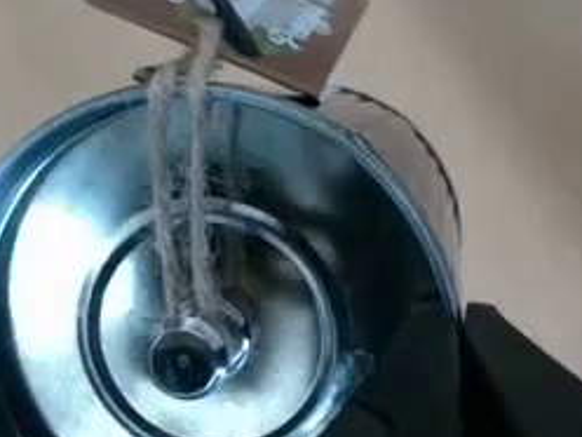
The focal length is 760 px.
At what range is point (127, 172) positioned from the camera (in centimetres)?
12.0

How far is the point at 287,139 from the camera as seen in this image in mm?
113

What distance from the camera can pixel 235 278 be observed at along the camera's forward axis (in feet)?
0.388

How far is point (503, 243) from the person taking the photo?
1.048 ft

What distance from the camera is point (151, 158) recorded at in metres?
0.115

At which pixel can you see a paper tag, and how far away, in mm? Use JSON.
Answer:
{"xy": [261, 8], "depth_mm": 125}

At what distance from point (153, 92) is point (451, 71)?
25.0 centimetres

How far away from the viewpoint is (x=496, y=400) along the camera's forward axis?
0.253 feet

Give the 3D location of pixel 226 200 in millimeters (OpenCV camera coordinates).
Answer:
(-9, -3, 116)

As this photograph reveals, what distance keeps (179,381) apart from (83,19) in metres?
0.287

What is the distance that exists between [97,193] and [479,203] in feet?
0.764

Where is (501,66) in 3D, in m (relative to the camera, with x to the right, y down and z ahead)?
(0.096, -0.069, 0.337)

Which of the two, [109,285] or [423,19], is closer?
[109,285]

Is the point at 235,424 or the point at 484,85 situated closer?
the point at 235,424

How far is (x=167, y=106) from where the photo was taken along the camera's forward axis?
114 millimetres

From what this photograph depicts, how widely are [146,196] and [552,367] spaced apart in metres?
0.066

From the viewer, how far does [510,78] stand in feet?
1.099

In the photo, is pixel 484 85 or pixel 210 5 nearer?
pixel 210 5
